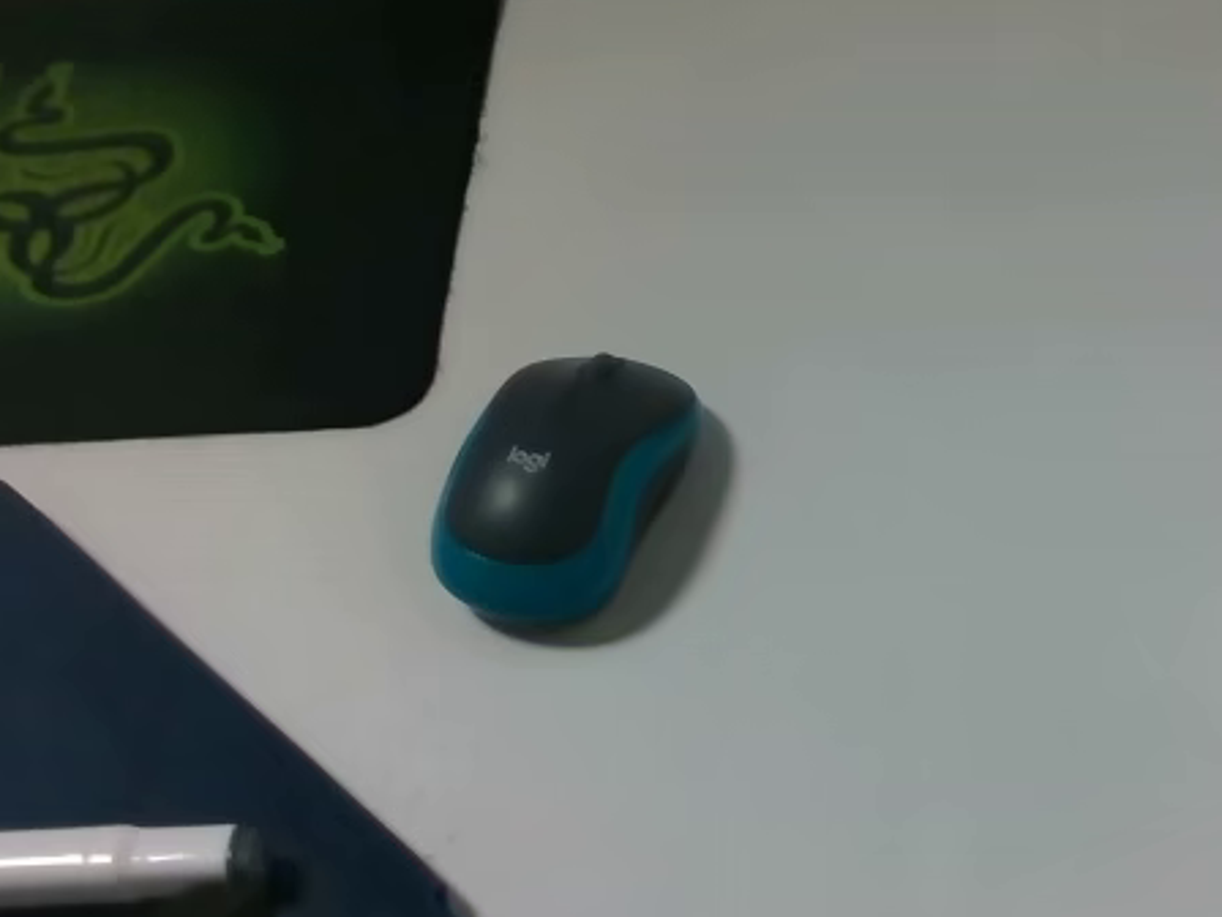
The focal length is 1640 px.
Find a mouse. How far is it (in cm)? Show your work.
Pixel: (565, 484)
Edge pixels: (484, 619), (626, 360)
Apparent size = √((626 − 484)² + (619 − 360)²) = 295 px
Physical size ≈ 8.4 cm
Depth = focal length × physical size ÷ apparent size = 1640 × 8.4 ÷ 295 = 46.7 cm
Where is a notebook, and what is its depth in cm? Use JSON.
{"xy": [124, 760], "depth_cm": 42.0}
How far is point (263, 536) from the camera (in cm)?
47.3
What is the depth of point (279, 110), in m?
0.57
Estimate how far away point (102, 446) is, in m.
0.50
